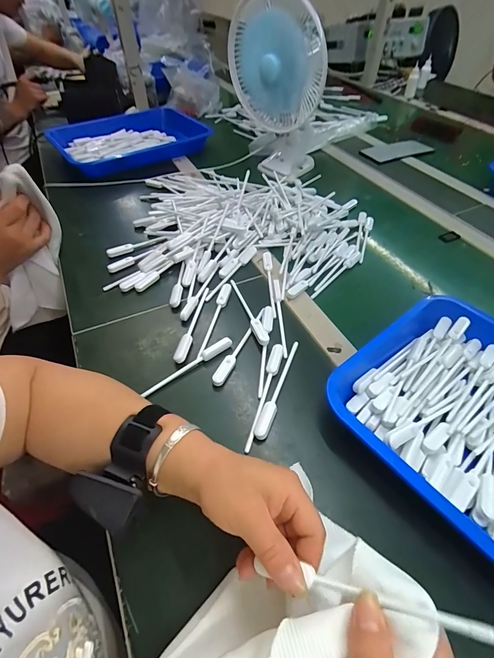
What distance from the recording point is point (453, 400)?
365mm

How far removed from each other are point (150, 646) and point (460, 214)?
0.818 meters

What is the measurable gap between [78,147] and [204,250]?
0.557 metres

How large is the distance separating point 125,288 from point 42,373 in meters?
0.210

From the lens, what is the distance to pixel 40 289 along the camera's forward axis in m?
0.571

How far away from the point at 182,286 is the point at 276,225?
215mm

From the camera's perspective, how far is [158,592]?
27.3cm

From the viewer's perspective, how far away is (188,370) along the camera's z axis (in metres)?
0.412

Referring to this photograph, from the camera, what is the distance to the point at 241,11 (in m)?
0.586

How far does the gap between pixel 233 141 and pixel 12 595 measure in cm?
105.2

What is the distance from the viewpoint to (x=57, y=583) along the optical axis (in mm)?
240

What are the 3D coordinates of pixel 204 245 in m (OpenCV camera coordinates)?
(-0.071, -0.141, 0.547)

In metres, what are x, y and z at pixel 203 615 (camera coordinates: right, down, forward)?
(-0.032, 0.214, 0.243)

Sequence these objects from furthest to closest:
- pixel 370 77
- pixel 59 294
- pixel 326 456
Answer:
pixel 370 77
pixel 59 294
pixel 326 456

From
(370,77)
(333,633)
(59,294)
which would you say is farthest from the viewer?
(370,77)

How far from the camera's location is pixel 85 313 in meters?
0.481

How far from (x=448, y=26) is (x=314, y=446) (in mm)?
2113

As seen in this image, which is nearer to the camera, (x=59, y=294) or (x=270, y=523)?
(x=270, y=523)

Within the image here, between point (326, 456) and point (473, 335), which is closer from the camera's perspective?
point (326, 456)

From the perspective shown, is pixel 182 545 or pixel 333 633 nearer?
pixel 333 633

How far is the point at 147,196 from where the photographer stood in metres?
0.698

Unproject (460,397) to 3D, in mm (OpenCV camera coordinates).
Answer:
(242, 77, 370)

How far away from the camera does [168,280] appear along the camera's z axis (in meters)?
0.527
